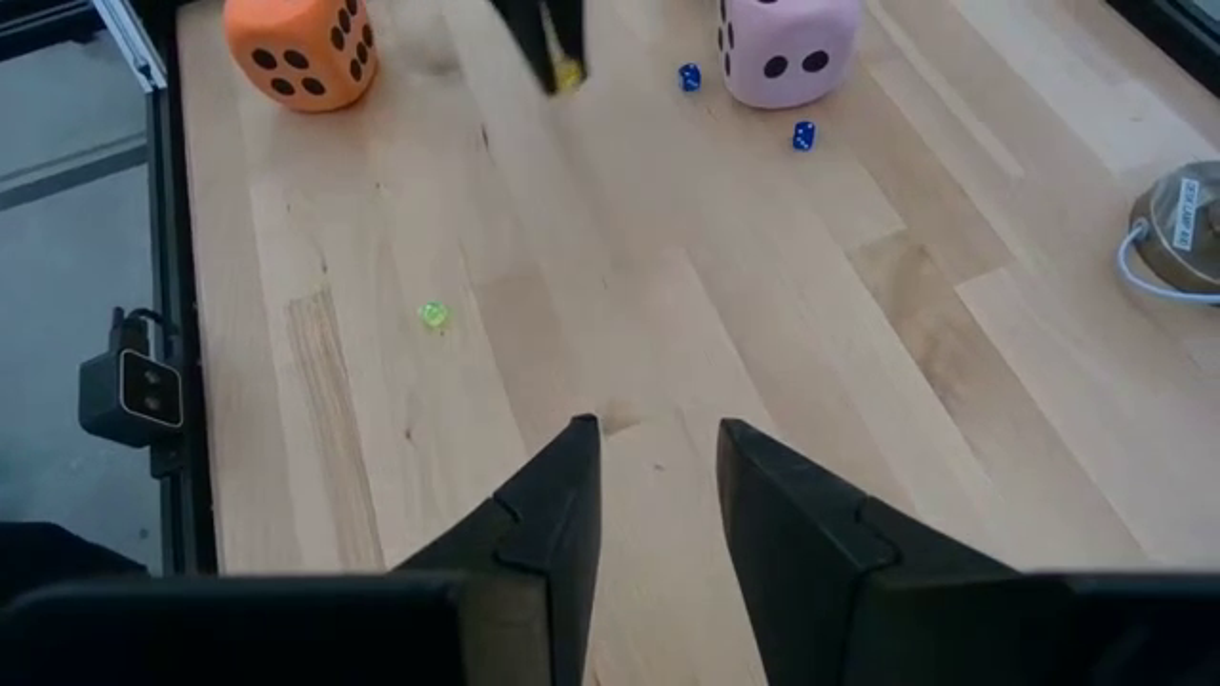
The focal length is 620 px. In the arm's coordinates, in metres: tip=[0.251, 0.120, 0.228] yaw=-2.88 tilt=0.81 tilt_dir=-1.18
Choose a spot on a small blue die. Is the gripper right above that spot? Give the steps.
Small blue die: pixel (689, 73)
Where the gripper would land: (684, 567)
Offset right in the image ≈ 0.021 m
Offset up in the image ≈ 0.349 m
Image right, in the arm's axes = (cos(yaw), sin(yaw)) = (cos(-2.88), sin(-2.88)) = (-0.966, -0.259)
Image up, in the arm's axes = (-sin(yaw), cos(yaw)) = (0.259, -0.966)
Move = offset right * image right + offset up * image up = 0.021 * (-0.966, -0.259) + 0.349 * (0.259, -0.966) = (0.070, -0.343) m
Target = tip + move = (0.251, 0.120) + (0.070, -0.343) = (0.321, -0.223) m
Distance to move = sqrt(0.070^2 + (-0.343)^2) = 0.350 m
Lined up (within 0.02 m)? 0.350 >= 0.02, so no
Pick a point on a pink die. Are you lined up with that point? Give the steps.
Pink die: pixel (786, 39)
Where the gripper would land: (684, 567)
Offset right in the image ≈ 0.082 m
Offset up in the image ≈ 0.315 m
Image right, in the arm's axes = (cos(yaw), sin(yaw)) = (cos(-2.88), sin(-2.88)) = (-0.966, -0.259)
Image up, in the arm's axes = (-sin(yaw), cos(yaw)) = (0.259, -0.966)
Move = offset right * image right + offset up * image up = 0.082 * (-0.966, -0.259) + 0.315 * (0.259, -0.966) = (0.002, -0.326) m
Target = tip + move = (0.251, 0.120) + (0.002, -0.326) = (0.253, -0.206) m
Distance to move = sqrt(0.002^2 + (-0.326)^2) = 0.326 m
Lined up (within 0.02 m)? 0.326 >= 0.02, so no
